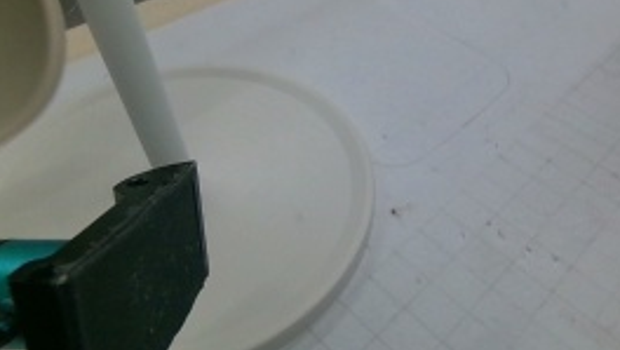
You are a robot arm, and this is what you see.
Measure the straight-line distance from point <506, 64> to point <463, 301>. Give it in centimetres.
20.2

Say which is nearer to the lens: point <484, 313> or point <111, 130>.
point <484, 313>

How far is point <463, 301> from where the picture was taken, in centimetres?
24.2

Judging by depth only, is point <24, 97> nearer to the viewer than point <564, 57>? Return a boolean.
true

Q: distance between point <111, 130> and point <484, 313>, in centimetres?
23.0

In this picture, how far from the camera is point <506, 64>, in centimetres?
36.4

